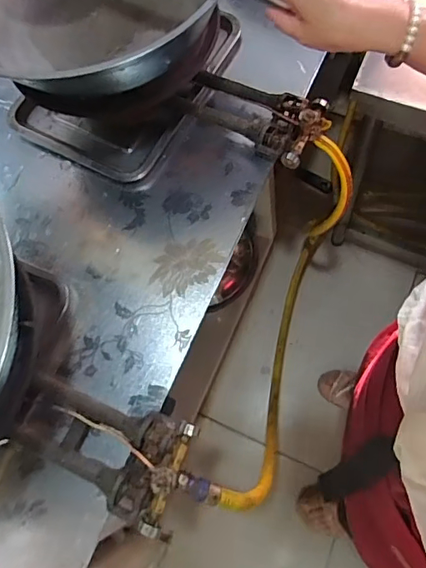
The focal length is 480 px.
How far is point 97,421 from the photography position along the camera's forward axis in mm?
611

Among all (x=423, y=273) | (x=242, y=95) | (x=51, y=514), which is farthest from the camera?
(x=423, y=273)

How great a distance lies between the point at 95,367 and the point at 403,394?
15.79 inches

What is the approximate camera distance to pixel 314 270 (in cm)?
138.7

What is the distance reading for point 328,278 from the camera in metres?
1.355

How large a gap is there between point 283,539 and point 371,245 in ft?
2.447

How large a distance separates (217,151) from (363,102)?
246 millimetres

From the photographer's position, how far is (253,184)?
0.696m

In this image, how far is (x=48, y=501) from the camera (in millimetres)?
631

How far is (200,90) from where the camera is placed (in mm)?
730

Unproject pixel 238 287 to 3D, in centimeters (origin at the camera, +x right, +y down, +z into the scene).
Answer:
(6.7, -0.2, 122.4)

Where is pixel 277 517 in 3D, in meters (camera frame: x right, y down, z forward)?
(0.160, 0.533, 1.247)

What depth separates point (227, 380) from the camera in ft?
4.548

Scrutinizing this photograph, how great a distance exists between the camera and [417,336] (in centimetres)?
38.9

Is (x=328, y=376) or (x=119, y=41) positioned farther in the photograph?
(x=328, y=376)

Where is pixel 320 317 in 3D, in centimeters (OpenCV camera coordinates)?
(30.6, 8.2, 136.7)

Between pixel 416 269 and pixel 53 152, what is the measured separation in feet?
3.333

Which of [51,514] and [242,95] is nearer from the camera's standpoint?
[51,514]

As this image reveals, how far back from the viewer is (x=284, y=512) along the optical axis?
4.094ft

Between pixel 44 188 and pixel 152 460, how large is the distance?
1.352 ft

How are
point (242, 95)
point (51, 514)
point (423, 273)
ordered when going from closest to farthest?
point (51, 514) < point (242, 95) < point (423, 273)

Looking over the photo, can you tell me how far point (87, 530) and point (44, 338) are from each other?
22.8 cm

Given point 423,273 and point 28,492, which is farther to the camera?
point 423,273
